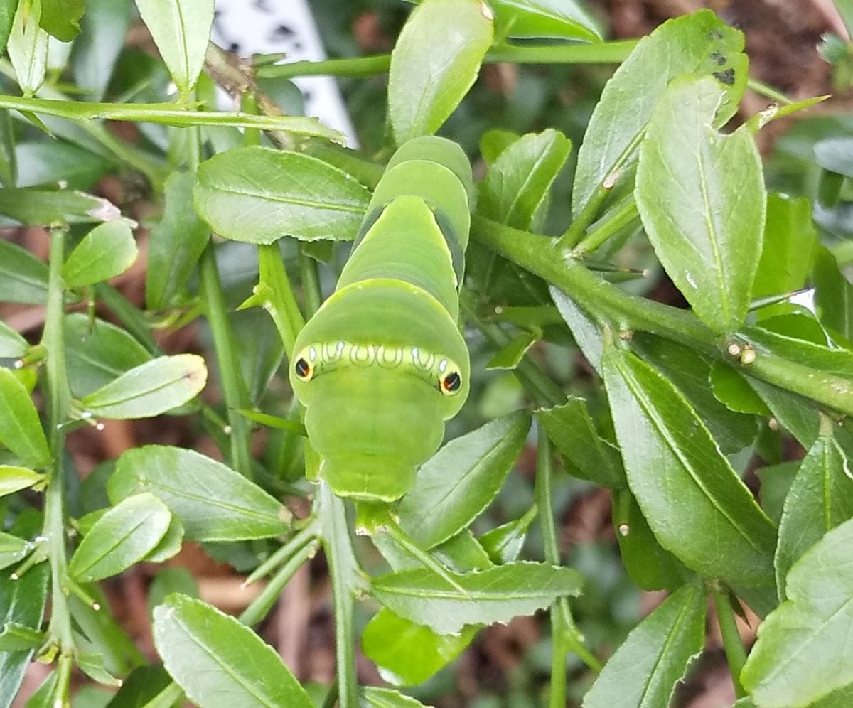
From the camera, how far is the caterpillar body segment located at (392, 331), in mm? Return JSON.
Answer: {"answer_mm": 96}
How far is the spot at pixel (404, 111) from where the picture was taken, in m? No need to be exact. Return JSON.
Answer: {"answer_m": 0.12}
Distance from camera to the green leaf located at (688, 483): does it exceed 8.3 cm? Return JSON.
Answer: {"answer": true}
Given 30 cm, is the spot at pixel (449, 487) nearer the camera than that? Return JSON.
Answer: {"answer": true}
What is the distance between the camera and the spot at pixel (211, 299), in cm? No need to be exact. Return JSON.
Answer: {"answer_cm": 14}
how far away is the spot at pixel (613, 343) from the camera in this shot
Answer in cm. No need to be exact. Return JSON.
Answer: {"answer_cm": 10}
